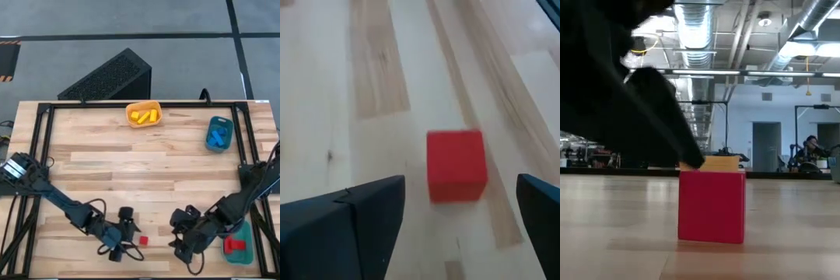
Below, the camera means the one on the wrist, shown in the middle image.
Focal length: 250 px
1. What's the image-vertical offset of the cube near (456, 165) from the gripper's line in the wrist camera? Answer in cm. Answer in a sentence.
From the hand camera's perspective, the cube near (456, 165) is offset from the gripper centerline by 0.3 cm up.
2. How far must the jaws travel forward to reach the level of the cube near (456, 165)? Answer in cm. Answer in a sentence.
Counting only the direction the gripper points, the cube near (456, 165) is ahead of the jaw tips by 1.4 cm.
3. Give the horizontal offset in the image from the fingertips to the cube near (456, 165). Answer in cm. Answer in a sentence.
The off-center distance of the cube near (456, 165) from the gripper centerline is 0.1 cm to the left.
